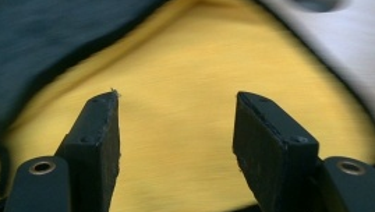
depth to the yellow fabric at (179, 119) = 0.192 m
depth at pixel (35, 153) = 0.173 m
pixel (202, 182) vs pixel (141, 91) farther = Pixel (141, 91)
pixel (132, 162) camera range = 0.173 m
